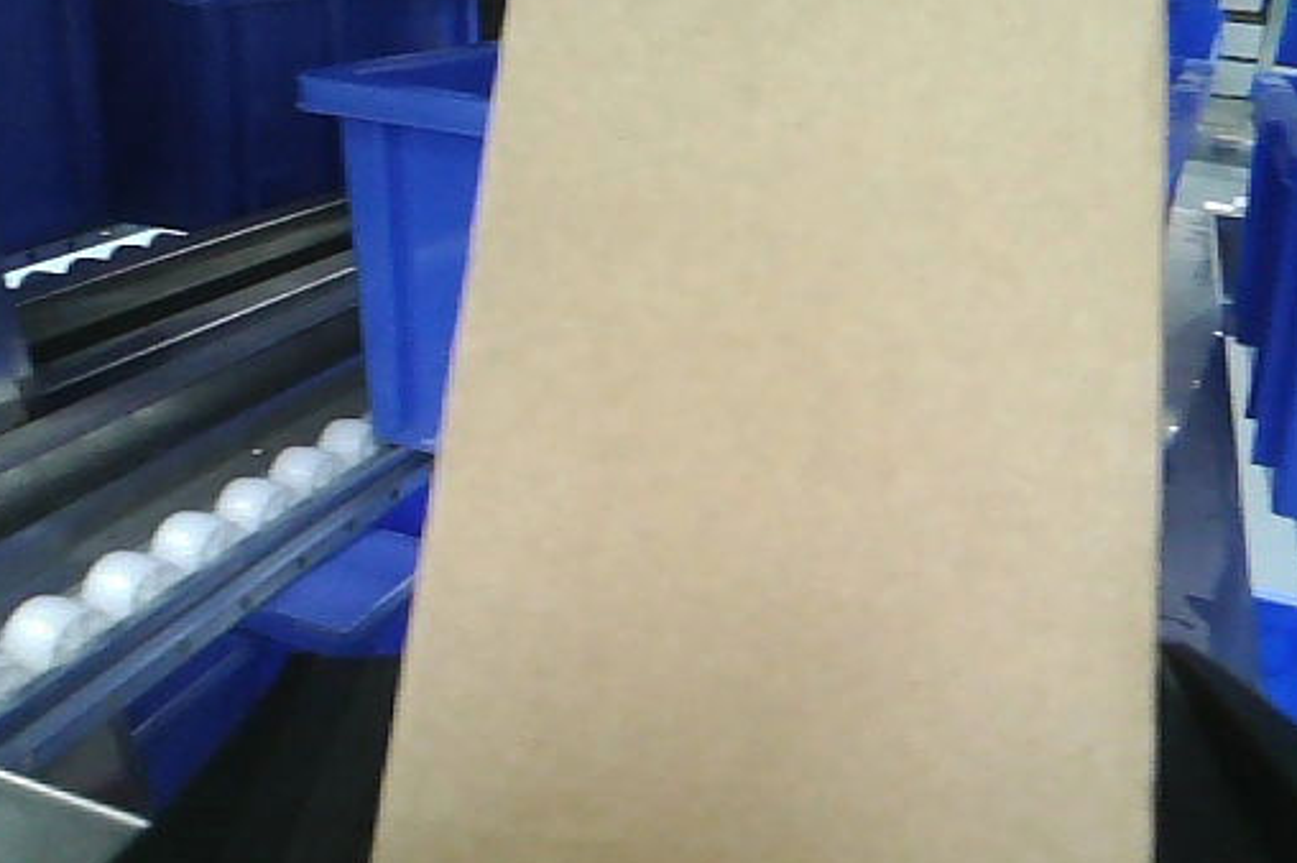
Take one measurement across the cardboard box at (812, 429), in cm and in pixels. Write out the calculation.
Actual size: about 5.0 cm
Edge pixels: (444, 424), (1159, 435)
Size in pixels = sqrt((1159 - 444)^2 + (435 - 424)^2) = 715 px
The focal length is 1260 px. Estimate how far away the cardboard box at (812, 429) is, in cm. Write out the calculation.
Distance from the camera = focal length * actual size / size in pixels = 1260 * 5.0 / 715 = 8.8 cm
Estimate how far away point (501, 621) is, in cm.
8.7
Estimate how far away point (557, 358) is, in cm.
9.0
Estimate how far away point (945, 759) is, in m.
0.083
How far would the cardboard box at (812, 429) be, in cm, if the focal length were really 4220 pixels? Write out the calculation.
Distance from the camera = focal length * actual size / size in pixels = 4220 * 5.0 / 715 = 29.5 cm
